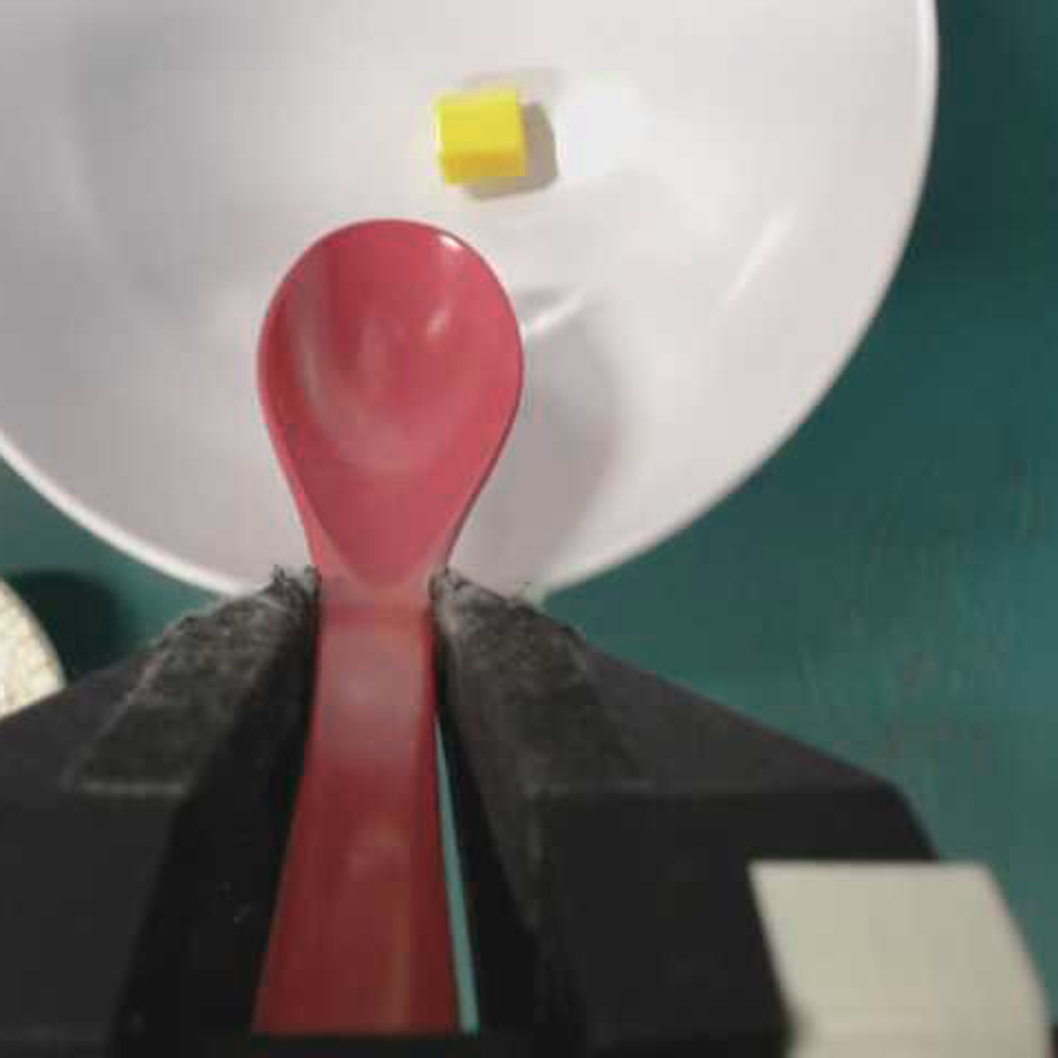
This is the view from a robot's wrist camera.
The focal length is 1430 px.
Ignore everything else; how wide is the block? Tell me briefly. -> Width-wise, the block comes in at 1.4 cm.
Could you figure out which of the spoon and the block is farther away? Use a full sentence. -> Measured from the camera, the farther of the spoon and the block is the block.
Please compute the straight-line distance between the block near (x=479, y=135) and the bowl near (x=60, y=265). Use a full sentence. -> As the crow flies, the block to the bowl is 7.2 cm.
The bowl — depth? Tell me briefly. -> The bowl sits 22.8 cm from the camera.
